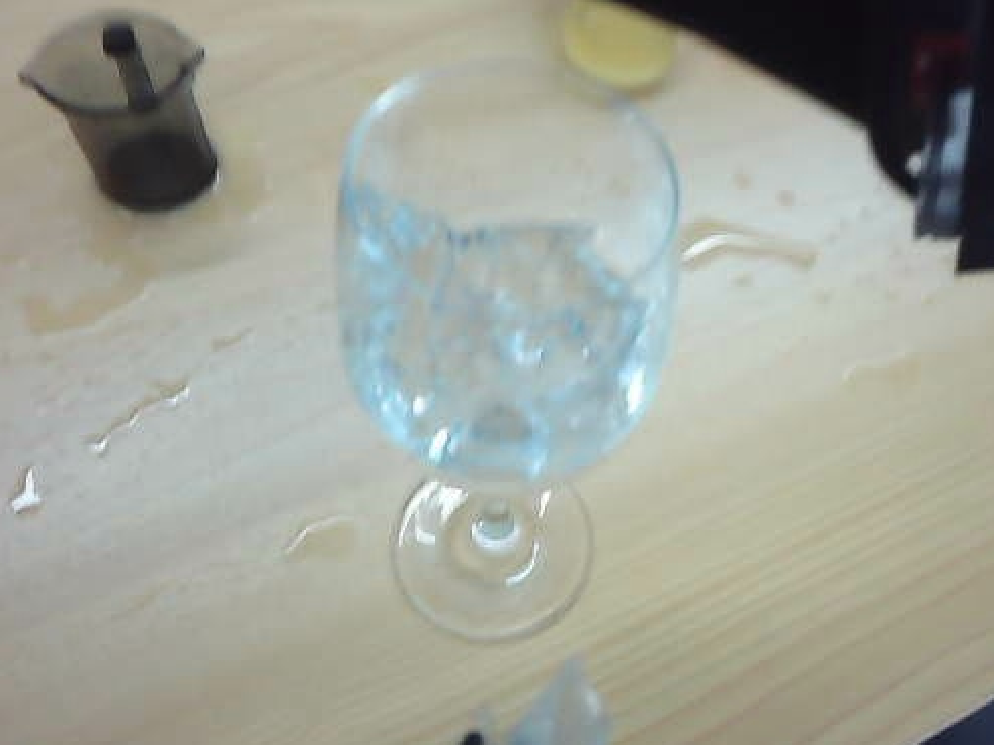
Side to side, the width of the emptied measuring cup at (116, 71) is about six centimetres.
